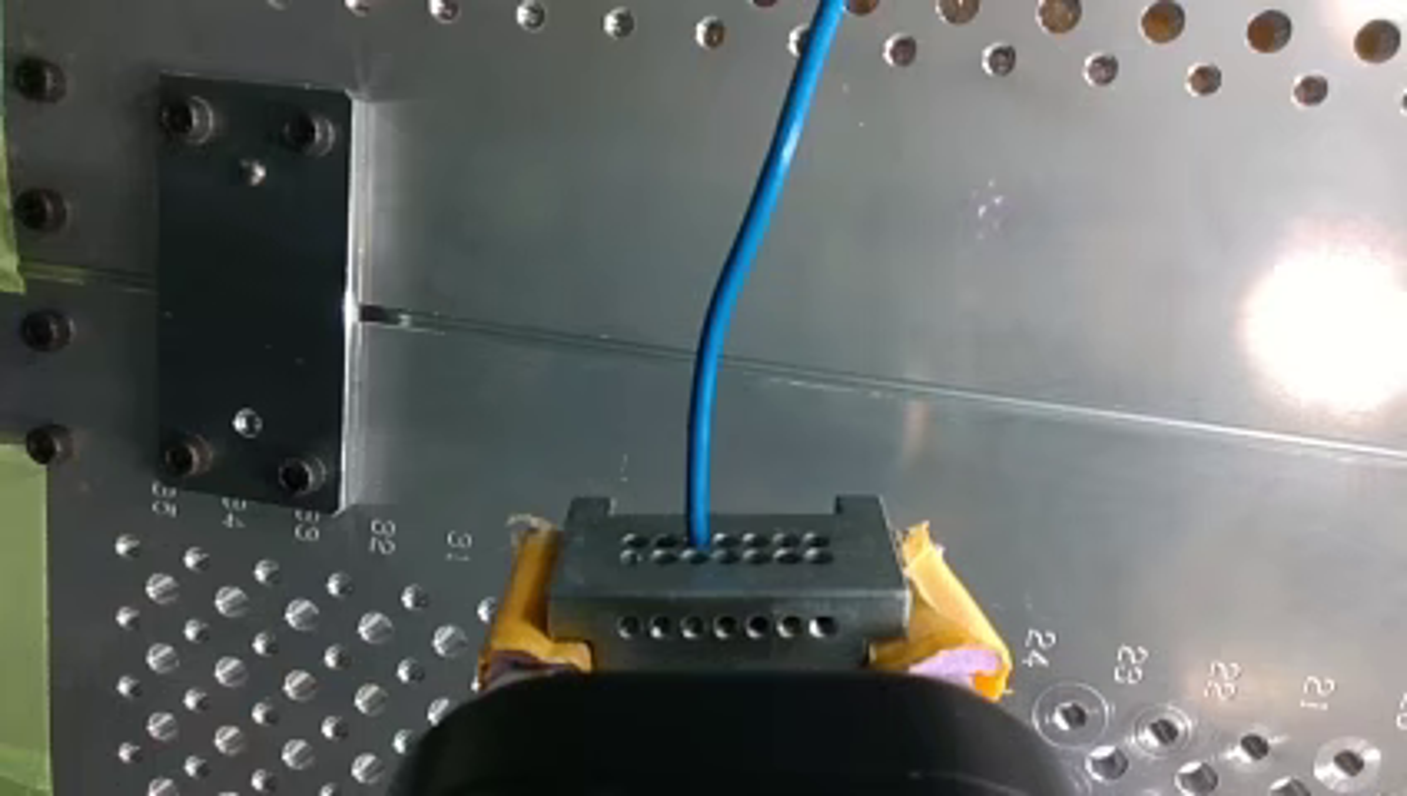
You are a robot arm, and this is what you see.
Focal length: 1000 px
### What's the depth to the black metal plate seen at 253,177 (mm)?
231 millimeters.

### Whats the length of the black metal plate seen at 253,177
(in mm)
98 millimeters.

